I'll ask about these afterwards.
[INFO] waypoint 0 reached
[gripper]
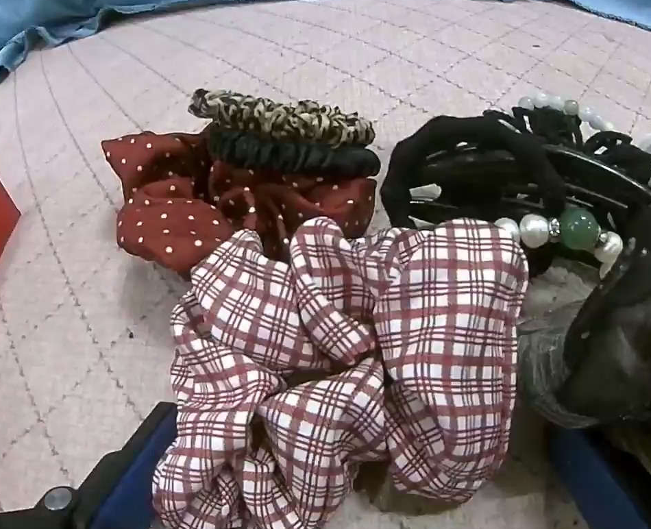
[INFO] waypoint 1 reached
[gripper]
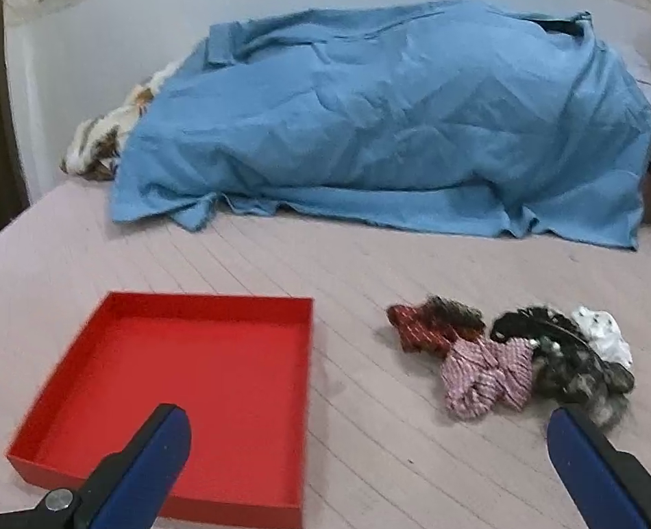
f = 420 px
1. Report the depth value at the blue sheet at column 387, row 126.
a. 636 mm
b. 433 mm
a
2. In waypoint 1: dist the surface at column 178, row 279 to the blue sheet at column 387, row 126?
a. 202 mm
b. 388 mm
b
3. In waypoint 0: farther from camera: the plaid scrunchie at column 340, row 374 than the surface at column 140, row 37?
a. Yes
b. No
b
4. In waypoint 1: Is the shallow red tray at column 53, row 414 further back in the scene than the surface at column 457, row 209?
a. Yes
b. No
b
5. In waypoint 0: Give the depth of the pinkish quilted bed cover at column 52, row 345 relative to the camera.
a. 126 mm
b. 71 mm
a
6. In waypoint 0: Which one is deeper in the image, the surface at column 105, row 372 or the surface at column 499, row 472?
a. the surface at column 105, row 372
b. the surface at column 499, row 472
a
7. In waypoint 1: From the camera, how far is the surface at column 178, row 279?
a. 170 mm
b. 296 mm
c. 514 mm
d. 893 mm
c
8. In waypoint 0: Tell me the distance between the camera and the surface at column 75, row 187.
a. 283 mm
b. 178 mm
b
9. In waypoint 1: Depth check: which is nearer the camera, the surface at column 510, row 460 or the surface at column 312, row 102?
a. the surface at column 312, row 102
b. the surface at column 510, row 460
b
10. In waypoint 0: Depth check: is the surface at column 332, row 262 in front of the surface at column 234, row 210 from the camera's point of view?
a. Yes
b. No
a
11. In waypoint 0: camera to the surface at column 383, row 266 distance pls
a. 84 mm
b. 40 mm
a
